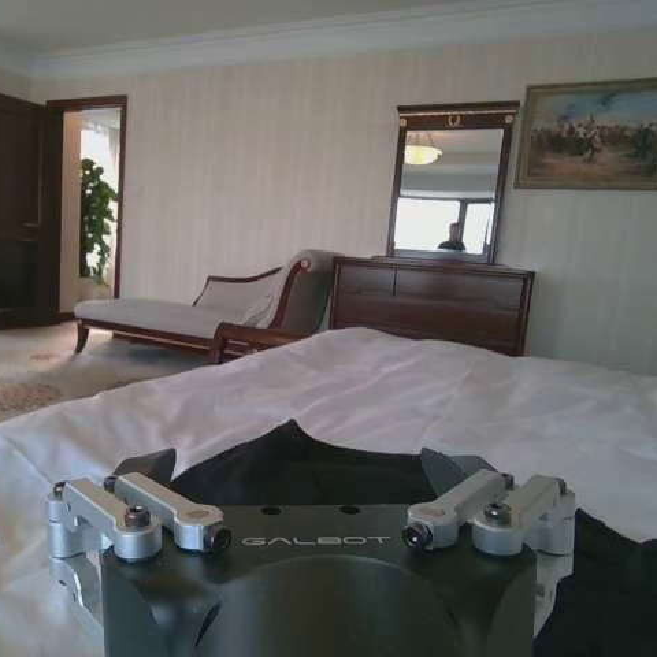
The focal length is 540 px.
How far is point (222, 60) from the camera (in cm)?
391.5
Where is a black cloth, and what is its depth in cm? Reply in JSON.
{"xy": [631, 601], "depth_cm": 42.3}
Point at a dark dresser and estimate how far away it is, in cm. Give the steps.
Location: (422, 300)
Edges: (332, 285), (527, 313)
Size in pixels = sqrt((527 - 332)**2 + (313 - 285)**2) = 197 px
Real size ~ 109.1 cm
Depth = focal length * real size / size in pixels = 540 * 109.1 / 197 = 299.1 cm
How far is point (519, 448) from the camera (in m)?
0.750
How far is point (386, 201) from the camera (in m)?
3.529
